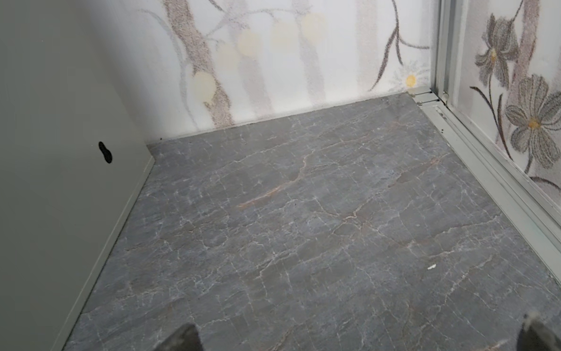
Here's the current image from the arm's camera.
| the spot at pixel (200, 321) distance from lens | 11.6 inches. |
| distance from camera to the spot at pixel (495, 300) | 9.0 inches. |
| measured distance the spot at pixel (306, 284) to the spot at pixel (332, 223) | 2.6 inches. |
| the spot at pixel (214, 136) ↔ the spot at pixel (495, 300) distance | 16.6 inches. |
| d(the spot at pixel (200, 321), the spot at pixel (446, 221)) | 9.3 inches. |
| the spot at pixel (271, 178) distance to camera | 16.2 inches. |
